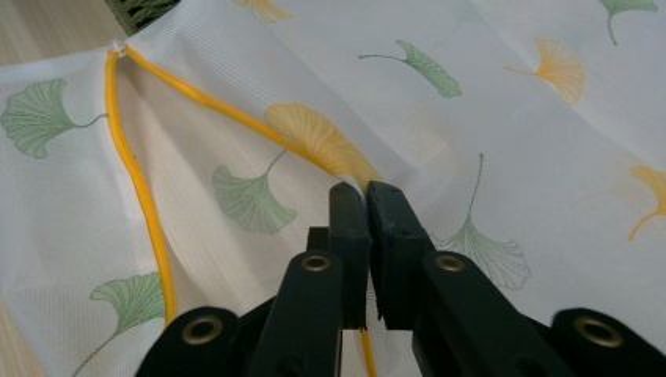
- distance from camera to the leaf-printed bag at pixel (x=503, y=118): 227 millimeters
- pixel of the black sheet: can't see any black sheet
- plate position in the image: no plate in view
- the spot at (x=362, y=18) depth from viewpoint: 254 millimeters
